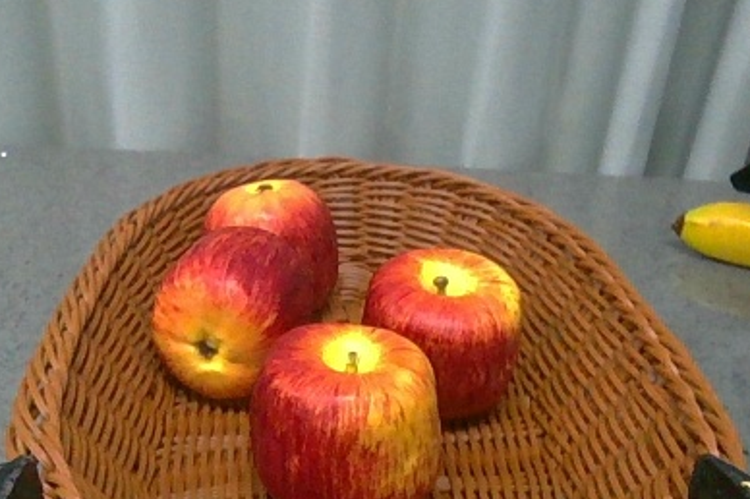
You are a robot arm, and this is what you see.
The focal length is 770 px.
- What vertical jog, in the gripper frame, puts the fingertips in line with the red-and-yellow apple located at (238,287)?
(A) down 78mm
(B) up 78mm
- (A)
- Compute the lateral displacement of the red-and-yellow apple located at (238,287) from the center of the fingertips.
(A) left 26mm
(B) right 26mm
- (A)
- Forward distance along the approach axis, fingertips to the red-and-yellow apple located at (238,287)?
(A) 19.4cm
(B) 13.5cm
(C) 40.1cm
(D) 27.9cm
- (A)
